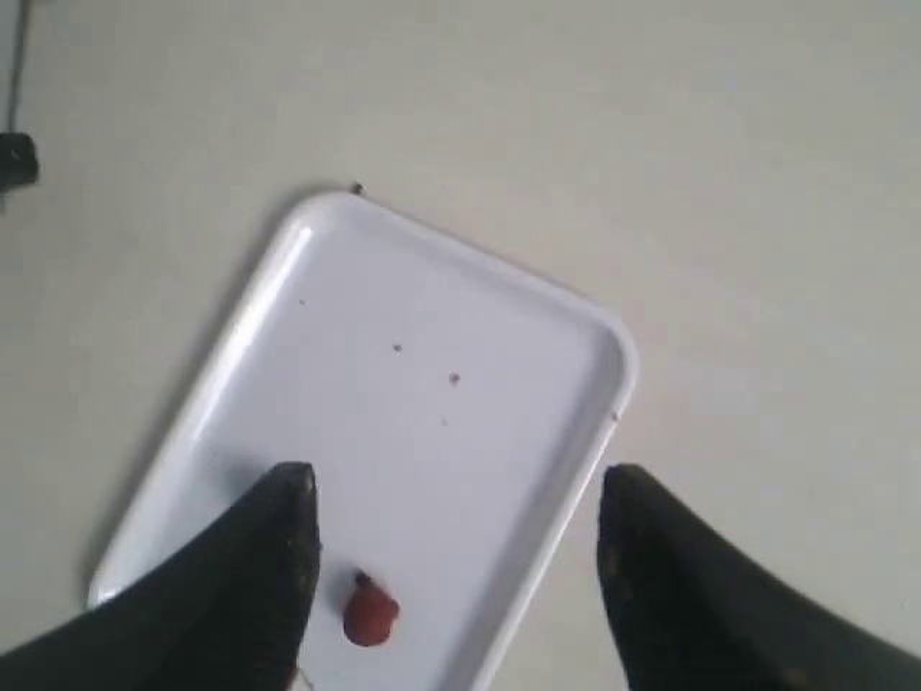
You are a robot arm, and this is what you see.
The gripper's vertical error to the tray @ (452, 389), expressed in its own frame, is 8.0 centimetres down.
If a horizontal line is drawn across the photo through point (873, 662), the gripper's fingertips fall above it.
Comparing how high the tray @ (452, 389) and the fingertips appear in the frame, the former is higher.
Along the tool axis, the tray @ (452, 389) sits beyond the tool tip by 20.7 centimetres.
